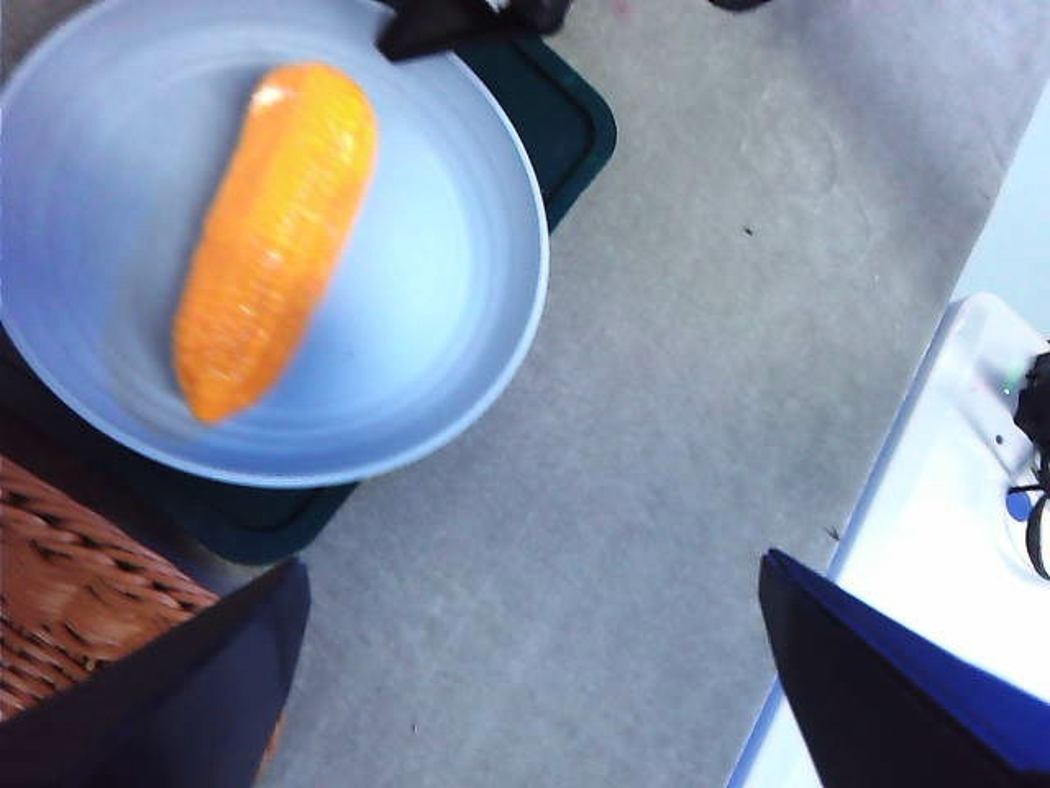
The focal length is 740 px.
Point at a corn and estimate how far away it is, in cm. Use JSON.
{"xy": [289, 196], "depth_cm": 25.9}
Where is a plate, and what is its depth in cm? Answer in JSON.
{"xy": [122, 114], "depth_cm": 29.6}
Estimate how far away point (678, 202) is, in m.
0.386
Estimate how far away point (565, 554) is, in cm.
32.8
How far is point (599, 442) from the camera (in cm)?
34.4
